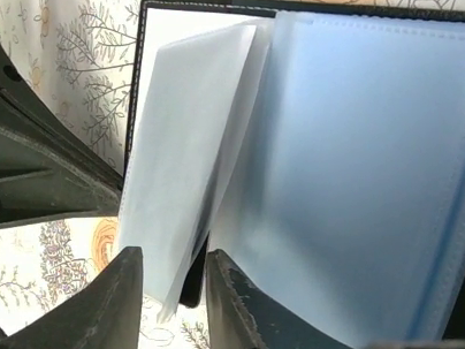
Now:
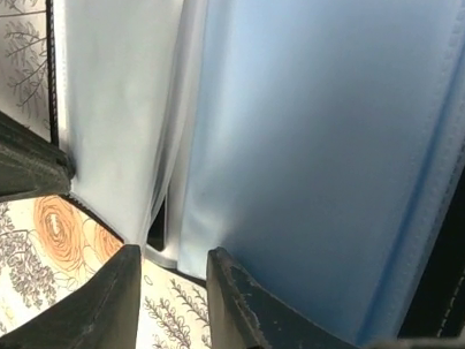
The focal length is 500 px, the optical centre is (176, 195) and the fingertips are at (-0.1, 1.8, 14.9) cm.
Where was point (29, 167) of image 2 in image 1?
[93, 188]
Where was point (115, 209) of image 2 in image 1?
[163, 244]
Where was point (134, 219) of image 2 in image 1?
[178, 255]
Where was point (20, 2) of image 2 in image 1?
[99, 59]
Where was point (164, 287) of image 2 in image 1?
[200, 310]
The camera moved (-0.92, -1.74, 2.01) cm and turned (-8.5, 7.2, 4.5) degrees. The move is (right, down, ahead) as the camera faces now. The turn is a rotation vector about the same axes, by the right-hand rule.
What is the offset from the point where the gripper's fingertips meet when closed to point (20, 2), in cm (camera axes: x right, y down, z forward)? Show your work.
In image 1: (99, 59)
Lens distortion: small
Corrected for the turn = (99, 59) rotated by (8.5, -7.2, -4.5) degrees = (12, -20)
Disparity in y = -20 - 2 = -22 px
Pixels from centre = -20 - 195 = -215 px
Depth = (focal length * move down - pixels from centre * move ahead) / disparity = (500 * (-1.74) - (-215) * 2.01) / (-22) = (-870 - (-432.15)) / (-22) = -437.85 / (-22) = 19.9 cm
Right of the camera = (x - centre x) * depth / focal length = (20 - 176) * 19.9 / 500 = -6.2 cm
Down from the camera = (y - centre y) * depth / focal length = (2 - 195) * 19.9 / 500 = -7.7 cm
From the fingertips = (right, down, depth) - fingertips = (-6.2, -7.7, 19.9) - (-0.1, 1.8, 14.9) = (-6.1, -9.5, 5.0) cm
Would the fingertips close on that exact spot? no
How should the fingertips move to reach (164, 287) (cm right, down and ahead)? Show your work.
In image 1: (200, 310)
Lens distortion: small
Corrected for the turn = (200, 310) rotated by (8.5, -7.2, -4.5) degrees = (143, 234)
Disparity in y = 234 - 287 = -53 px
Pixels from centre = 234 - 195 = 39 px
Depth = (focal length * move down - pixels from centre * move ahead) / disparity = (500 * (-1.74) - 39 * 2.01) / (-53) = (-870 - 78.39) / (-53) = -948.39 / (-53) = 17.9 cm
Right of the camera = (x - centre x) * depth / focal length = (164 - 176) * 17.9 / 500 = -0.4 cm
Down from the camera = (y - centre y) * depth / focal length = (287 - 195) * 17.9 / 500 = 3.3 cm
From the fingertips = (right, down, depth) - fingertips = (-0.4, 3.3, 17.9) - (-0.1, 1.8, 14.9) = (-0.3, 1.5, 3.0) cm
Would the fingertips close on that exact spot? no
